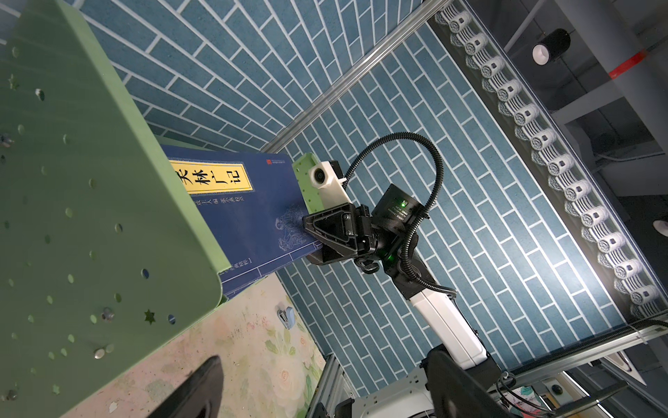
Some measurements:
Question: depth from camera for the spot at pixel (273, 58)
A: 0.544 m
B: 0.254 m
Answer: A

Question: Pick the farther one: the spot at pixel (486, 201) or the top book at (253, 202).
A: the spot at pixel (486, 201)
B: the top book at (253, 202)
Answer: A

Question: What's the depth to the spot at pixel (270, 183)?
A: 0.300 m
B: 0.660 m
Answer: A

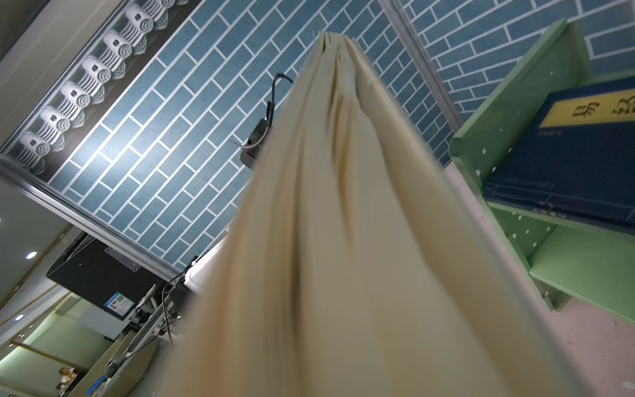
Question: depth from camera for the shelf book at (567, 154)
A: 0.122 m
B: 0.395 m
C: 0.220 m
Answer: C

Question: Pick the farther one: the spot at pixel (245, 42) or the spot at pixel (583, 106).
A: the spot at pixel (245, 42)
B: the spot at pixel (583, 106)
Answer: A

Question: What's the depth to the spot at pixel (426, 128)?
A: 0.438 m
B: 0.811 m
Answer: B

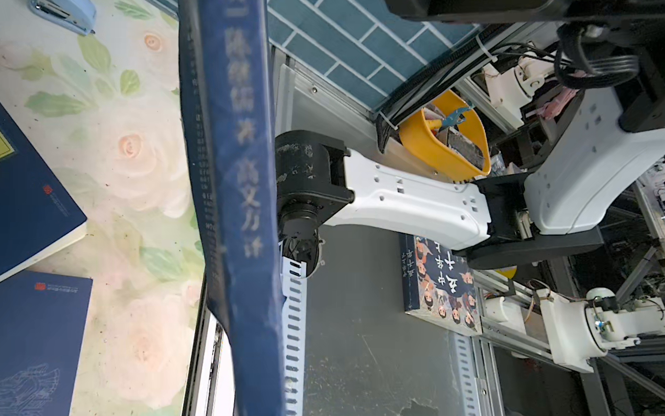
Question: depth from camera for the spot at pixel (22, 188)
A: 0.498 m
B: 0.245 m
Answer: B

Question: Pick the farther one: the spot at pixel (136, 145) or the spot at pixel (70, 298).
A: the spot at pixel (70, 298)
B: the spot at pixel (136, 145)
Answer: B

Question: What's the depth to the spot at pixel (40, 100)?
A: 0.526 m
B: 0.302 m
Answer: B

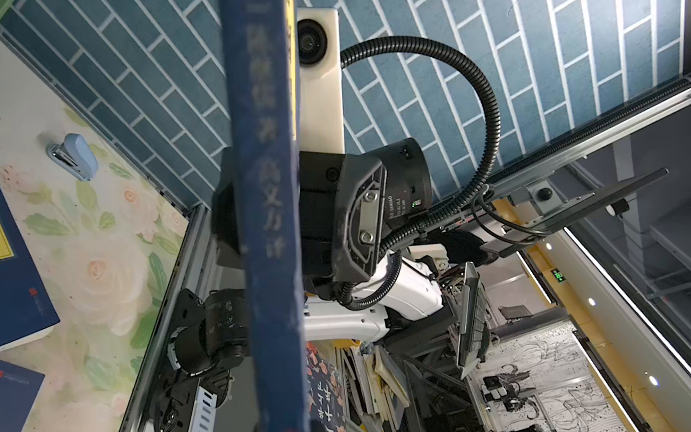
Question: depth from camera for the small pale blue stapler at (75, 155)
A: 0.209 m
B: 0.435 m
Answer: B

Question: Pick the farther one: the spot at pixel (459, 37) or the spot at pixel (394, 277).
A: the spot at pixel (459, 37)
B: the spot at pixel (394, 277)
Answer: A

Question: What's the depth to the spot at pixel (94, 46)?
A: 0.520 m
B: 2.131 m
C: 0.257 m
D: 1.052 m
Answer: A

